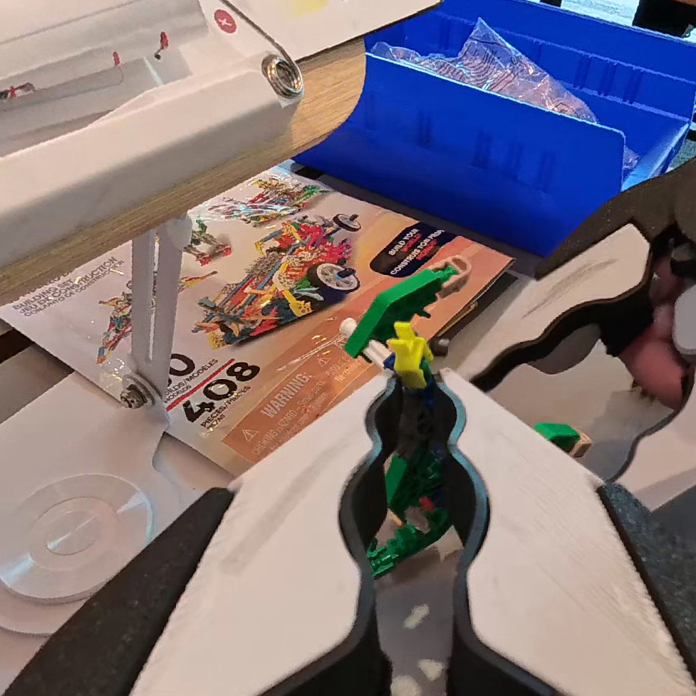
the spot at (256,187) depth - 19.3 inches
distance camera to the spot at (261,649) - 2.6 inches
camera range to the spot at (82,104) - 6.1 inches
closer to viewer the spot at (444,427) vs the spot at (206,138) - the spot at (444,427)
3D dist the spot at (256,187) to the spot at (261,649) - 17.9 inches
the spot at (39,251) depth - 5.8 inches
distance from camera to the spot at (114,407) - 12.5 inches
